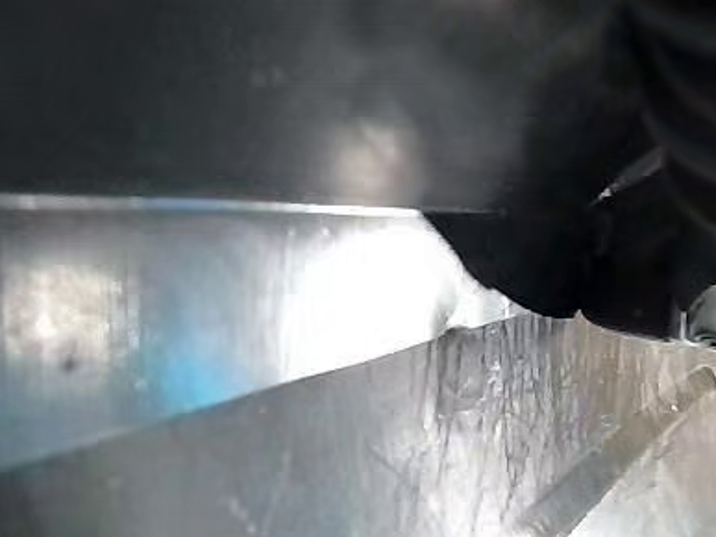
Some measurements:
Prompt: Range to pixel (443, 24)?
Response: 8.5 cm

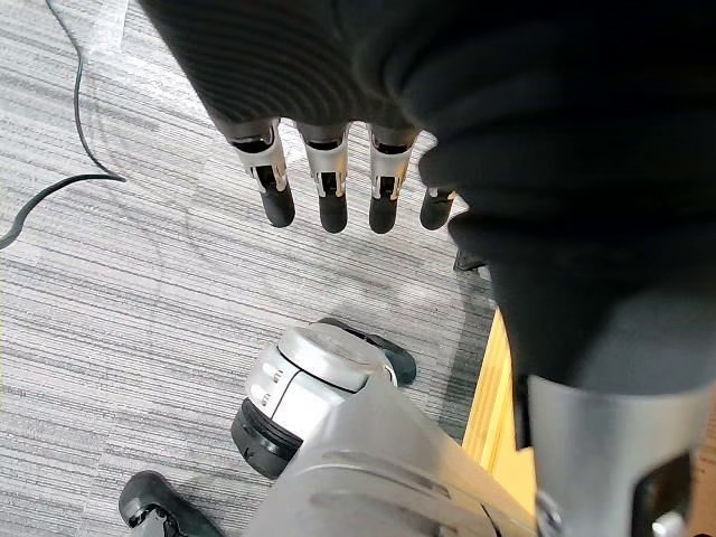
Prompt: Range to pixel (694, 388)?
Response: 4.8 cm

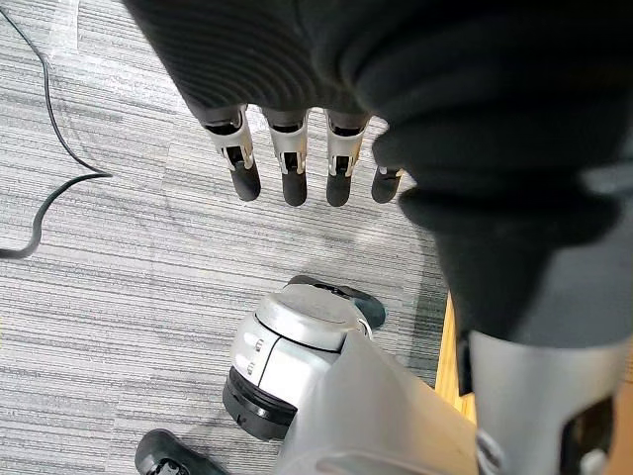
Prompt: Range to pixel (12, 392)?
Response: 48.3 cm

